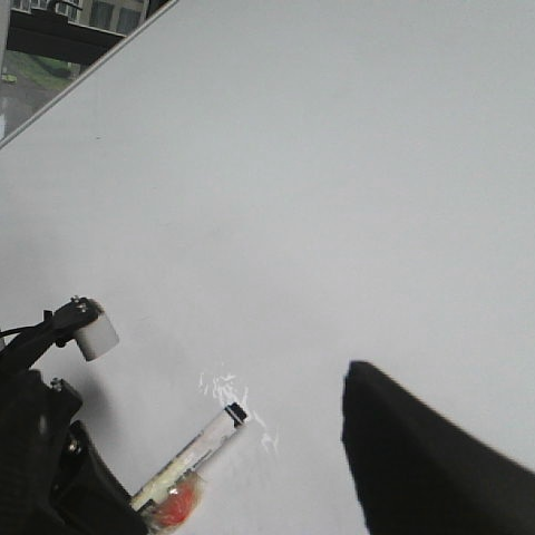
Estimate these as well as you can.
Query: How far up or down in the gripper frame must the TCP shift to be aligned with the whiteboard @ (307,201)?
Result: 4.9 centimeters down.
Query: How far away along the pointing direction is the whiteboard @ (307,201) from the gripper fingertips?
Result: 35.2 centimeters.
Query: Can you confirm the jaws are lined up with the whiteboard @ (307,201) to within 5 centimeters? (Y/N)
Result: N.
